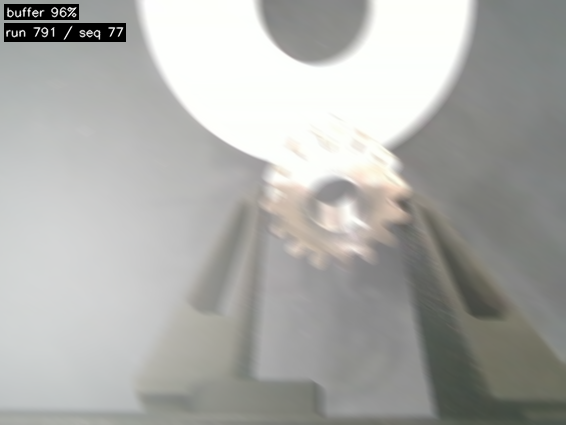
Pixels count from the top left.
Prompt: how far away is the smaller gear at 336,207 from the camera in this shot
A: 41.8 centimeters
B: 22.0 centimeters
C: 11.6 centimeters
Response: C

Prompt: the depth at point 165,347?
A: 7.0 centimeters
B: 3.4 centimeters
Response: A

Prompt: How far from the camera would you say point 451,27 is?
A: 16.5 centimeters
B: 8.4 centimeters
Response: A

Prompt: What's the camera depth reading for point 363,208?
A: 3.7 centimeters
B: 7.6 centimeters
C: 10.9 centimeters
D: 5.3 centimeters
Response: C

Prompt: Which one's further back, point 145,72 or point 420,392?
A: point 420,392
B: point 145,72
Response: A

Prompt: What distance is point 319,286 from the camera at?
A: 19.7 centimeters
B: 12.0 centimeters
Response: A

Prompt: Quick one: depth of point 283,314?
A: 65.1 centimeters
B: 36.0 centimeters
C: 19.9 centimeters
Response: C

